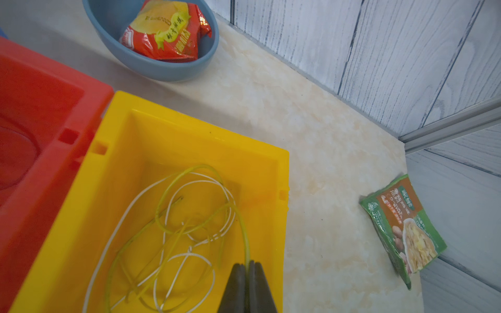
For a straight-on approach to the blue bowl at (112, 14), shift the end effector 0.132 m to the left and 0.135 m up.
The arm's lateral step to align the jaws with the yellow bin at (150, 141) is 0.070 m to the left.
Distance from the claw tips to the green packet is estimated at 0.315 m.
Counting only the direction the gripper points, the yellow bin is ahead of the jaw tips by 0.056 m.
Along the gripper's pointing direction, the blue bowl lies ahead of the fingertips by 0.149 m.
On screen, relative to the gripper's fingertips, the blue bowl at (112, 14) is higher.
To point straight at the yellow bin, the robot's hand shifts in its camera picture up.
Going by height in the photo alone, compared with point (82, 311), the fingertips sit higher.
